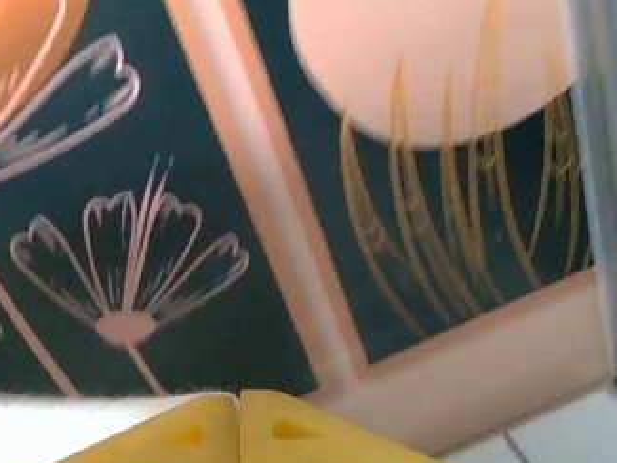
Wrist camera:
point (349, 380) camera depth = 63.5 centimeters
distant one of point (600, 380), point (178, 109) = point (600, 380)
point (417, 397) depth estimate = 66.7 centimeters
